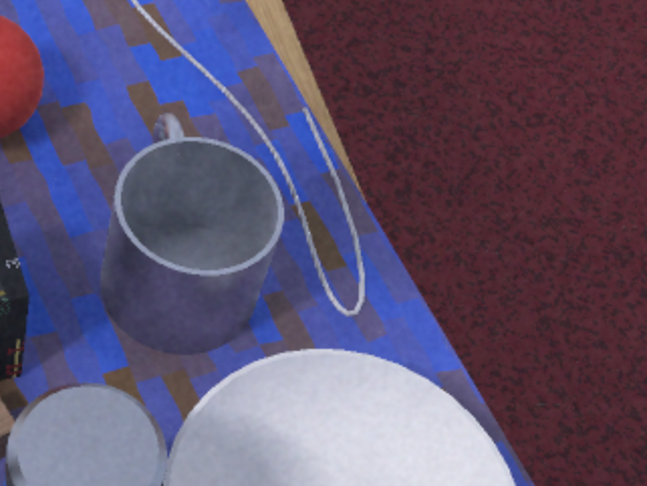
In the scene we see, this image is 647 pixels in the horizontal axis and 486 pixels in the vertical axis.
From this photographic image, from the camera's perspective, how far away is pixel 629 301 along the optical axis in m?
1.72

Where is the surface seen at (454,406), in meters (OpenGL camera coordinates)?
(0.067, -0.083, -0.725)

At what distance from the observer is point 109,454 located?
0.57 meters

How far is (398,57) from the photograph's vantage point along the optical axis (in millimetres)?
1874

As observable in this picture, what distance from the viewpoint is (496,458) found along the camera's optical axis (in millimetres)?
713

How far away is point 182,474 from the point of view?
67.8cm

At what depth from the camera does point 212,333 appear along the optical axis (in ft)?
2.42

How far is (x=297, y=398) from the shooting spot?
0.73 metres

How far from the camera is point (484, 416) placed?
769mm

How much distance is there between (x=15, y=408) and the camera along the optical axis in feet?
2.32
